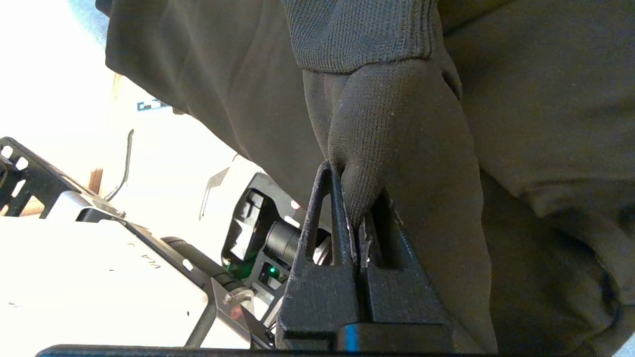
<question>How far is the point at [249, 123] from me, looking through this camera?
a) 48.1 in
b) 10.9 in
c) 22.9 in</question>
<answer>b)</answer>
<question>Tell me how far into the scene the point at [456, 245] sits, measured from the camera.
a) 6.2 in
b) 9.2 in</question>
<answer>a)</answer>
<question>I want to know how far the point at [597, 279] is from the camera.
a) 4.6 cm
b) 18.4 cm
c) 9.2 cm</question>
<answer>b)</answer>
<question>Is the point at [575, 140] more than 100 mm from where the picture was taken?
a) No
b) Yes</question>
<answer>b)</answer>
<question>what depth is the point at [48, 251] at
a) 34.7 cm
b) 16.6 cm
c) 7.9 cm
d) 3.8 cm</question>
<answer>a)</answer>
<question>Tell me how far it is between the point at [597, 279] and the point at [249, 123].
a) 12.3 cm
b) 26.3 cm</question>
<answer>b)</answer>
